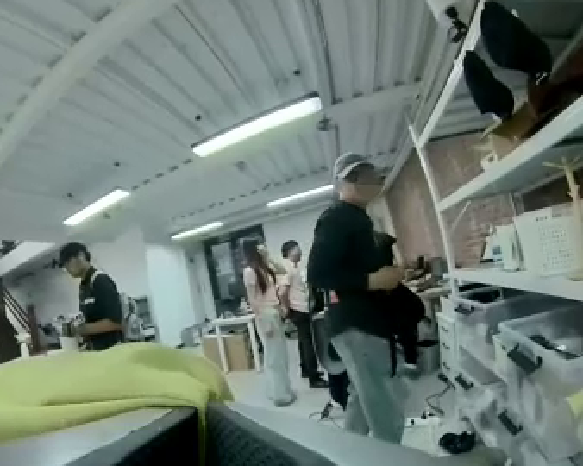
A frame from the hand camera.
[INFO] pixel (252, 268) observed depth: 234 centimeters
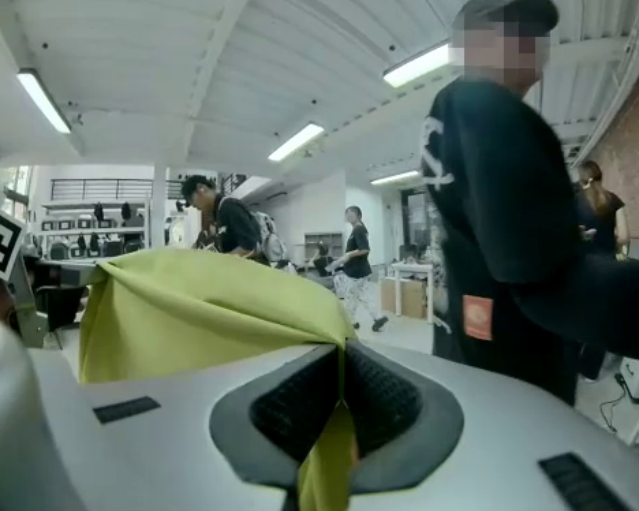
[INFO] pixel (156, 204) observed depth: 324 centimeters
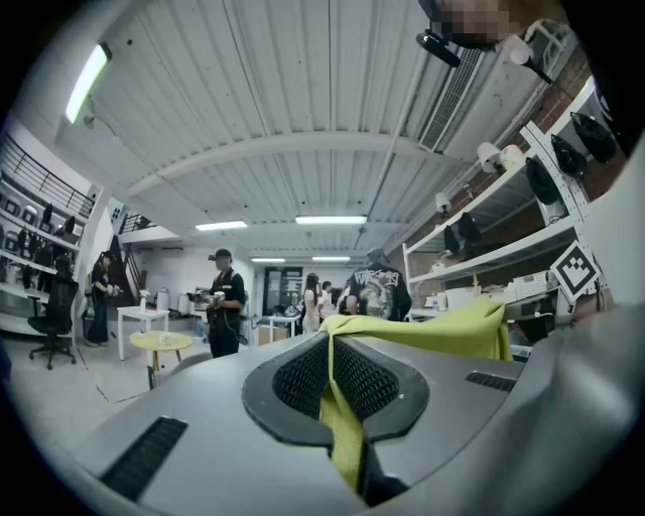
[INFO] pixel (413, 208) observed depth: 279 centimeters
